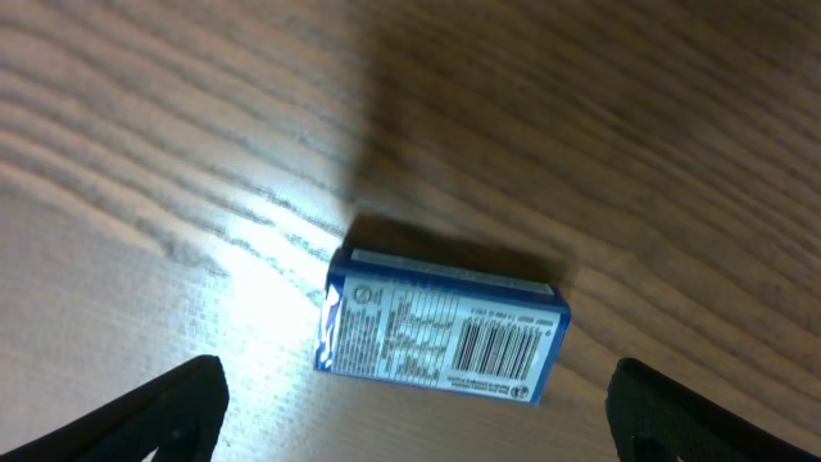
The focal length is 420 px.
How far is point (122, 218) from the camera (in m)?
0.143
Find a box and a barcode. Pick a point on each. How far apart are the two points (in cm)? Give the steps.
Box: pixel (431, 326), depth ≈ 12.9 cm
Barcode: pixel (497, 345), depth ≈ 13.1 cm
Difference in the image plane ≈ 2.2 cm
Depth difference = 13.1 - 12.9 = 0.2 cm
Total distance = sqrt(difference in the image plane^2 + depth difference^2) = sqrt(2.2^2 + 0.2^2) = 2.2 cm
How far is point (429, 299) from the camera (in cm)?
12.6
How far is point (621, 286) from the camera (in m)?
0.149
